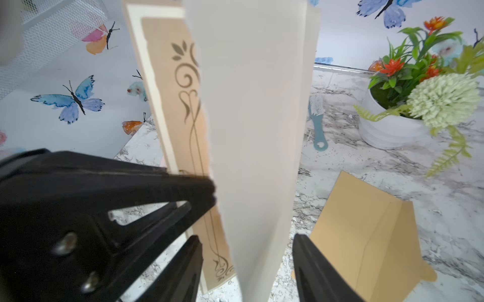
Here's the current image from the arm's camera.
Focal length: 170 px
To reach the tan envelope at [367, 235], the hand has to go right.
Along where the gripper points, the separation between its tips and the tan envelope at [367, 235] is 14.5cm.
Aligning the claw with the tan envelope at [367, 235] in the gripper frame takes 21.9cm to the right and 17.4cm down.
